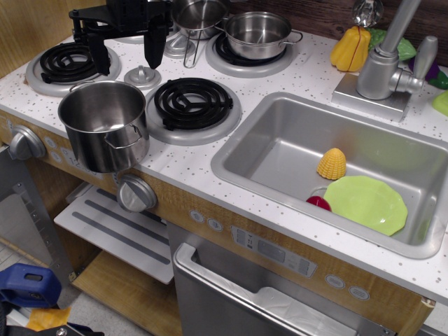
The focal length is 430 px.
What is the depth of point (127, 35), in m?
0.43
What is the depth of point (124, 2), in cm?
37.8
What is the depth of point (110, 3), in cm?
40.2
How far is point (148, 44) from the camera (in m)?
0.46
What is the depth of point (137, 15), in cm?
39.2
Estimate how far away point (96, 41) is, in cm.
41.5
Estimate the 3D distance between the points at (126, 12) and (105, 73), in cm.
8.2
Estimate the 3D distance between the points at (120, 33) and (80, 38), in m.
0.04
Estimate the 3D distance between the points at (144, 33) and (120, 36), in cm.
2.6
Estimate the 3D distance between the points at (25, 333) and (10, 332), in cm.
0.9
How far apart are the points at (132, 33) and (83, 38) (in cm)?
4.9
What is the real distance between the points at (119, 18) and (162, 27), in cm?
5.8
